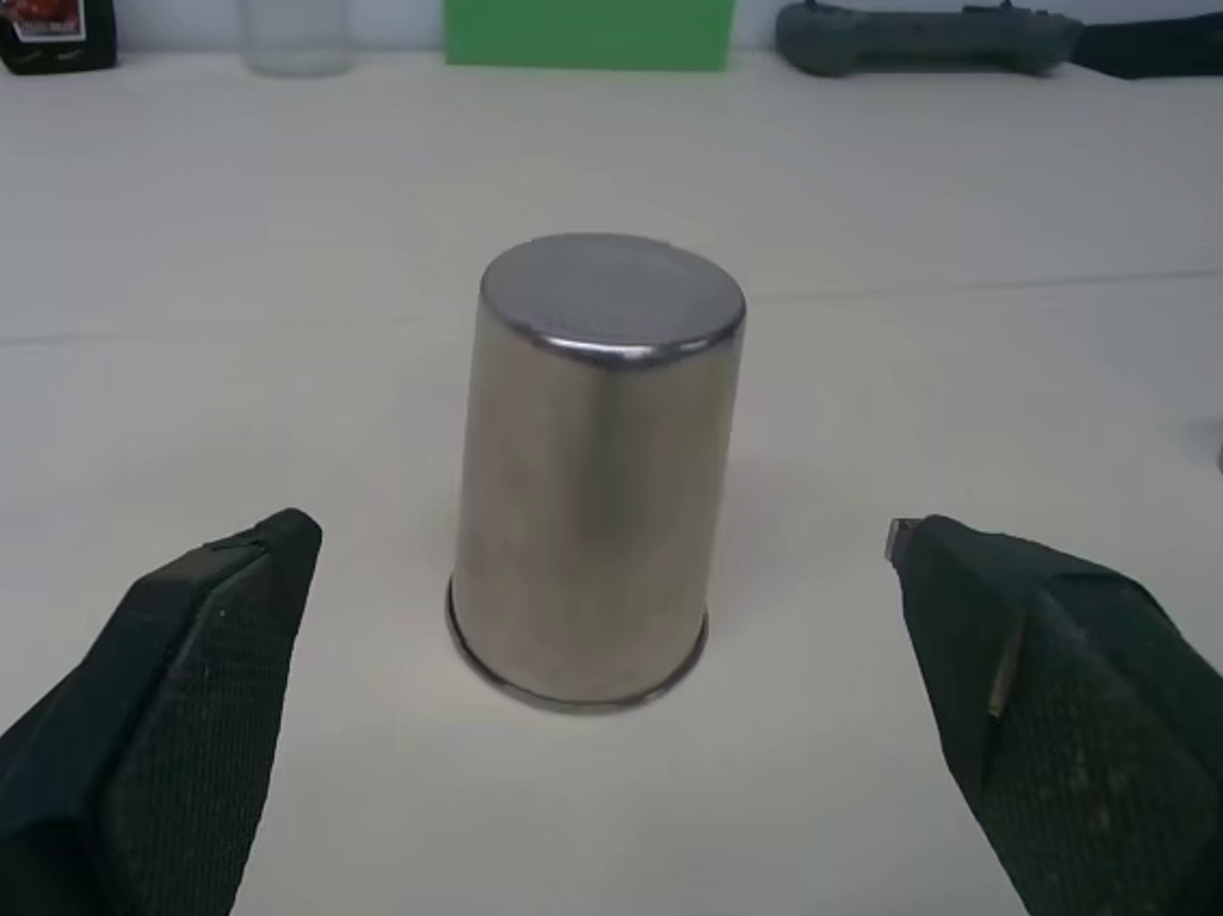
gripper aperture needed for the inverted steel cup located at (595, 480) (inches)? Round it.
2 inches
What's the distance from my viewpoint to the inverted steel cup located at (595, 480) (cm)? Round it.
17 centimeters
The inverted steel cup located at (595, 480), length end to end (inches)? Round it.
4 inches
